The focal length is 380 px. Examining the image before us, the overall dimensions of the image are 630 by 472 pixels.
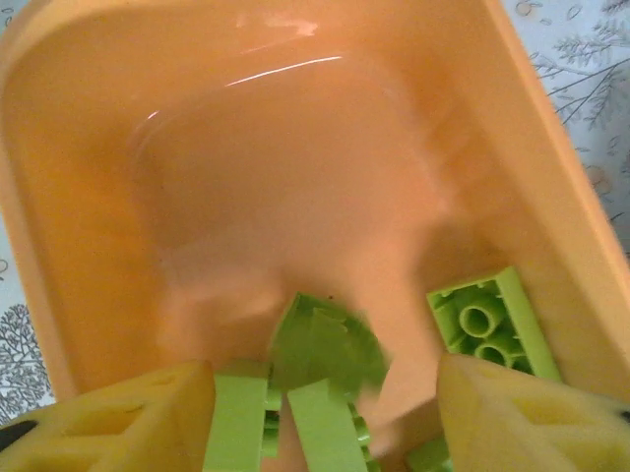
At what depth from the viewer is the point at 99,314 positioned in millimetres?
118

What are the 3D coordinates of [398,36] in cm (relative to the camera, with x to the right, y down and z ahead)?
(3.4, -8.4, 16.0)

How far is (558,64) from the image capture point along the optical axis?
0.203 meters

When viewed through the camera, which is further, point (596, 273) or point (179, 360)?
point (179, 360)

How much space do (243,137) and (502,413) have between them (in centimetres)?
14.9

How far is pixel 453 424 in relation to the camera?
8.4 centimetres

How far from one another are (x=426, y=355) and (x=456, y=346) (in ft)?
0.050

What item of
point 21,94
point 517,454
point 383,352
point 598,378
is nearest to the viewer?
point 517,454

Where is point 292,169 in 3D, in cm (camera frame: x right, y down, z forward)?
(-1.2, -3.0, 17.5)

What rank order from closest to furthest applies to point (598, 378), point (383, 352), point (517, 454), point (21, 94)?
point (517, 454), point (21, 94), point (598, 378), point (383, 352)

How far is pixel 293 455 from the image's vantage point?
0.509 ft

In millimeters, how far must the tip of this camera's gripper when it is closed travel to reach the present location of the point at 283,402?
66

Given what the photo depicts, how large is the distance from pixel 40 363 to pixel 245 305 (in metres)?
0.086

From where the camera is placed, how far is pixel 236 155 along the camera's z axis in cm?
17.3

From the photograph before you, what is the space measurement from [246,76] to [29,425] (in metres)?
0.153

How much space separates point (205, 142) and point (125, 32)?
0.172 feet

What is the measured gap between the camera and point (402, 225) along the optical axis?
17.6 cm

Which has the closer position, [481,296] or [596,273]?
[596,273]

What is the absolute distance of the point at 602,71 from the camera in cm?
20.6

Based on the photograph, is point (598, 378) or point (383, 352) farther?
point (383, 352)

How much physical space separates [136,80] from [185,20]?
0.100 ft

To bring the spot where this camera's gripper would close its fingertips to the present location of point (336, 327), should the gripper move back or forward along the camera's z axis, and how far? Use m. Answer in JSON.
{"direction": "forward", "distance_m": 0.049}

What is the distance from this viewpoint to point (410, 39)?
0.158m

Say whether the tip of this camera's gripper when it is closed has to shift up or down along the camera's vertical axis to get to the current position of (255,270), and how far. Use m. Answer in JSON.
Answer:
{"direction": "up", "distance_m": 0.020}

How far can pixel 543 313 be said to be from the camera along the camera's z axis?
149mm

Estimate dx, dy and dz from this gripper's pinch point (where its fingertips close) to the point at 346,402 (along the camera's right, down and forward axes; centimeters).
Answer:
(0.8, 2.3, 3.8)

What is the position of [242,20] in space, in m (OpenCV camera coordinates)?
(-0.029, -0.084, 0.147)
